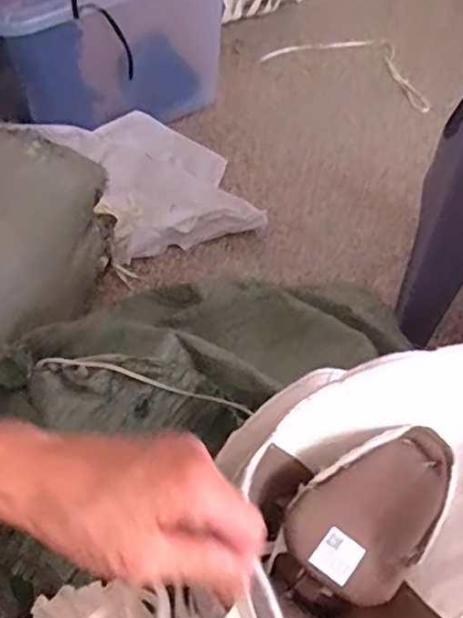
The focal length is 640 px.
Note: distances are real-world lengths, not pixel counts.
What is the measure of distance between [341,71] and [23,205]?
1027mm

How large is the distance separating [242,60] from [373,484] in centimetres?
159.1

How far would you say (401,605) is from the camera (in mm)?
383

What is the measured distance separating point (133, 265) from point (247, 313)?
15.17 inches

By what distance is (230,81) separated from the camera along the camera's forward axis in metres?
1.677

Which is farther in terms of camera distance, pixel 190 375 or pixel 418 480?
pixel 190 375

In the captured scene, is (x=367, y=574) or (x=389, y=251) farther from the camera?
(x=389, y=251)

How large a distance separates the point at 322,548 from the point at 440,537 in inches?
2.82

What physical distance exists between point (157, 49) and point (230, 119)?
23.6 cm

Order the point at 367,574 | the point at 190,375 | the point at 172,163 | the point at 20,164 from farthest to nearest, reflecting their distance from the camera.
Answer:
the point at 172,163 → the point at 20,164 → the point at 190,375 → the point at 367,574

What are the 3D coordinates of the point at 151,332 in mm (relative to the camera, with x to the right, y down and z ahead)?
(-103, 31, 817)

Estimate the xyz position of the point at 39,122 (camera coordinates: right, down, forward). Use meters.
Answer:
(-0.385, -0.375, 1.281)

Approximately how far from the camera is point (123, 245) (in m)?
1.220

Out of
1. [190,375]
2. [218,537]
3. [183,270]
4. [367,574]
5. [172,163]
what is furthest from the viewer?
[172,163]

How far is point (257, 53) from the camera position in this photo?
5.873ft

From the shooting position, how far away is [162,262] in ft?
4.058

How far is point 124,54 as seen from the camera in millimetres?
1307

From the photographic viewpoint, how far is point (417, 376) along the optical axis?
0.374 metres

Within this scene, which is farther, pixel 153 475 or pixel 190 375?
pixel 190 375

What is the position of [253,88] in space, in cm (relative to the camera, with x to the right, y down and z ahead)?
(5.4, -55.7, 163.7)

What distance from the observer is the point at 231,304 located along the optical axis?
91.3 centimetres

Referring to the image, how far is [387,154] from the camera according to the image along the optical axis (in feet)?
4.718

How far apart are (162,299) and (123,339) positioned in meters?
0.148
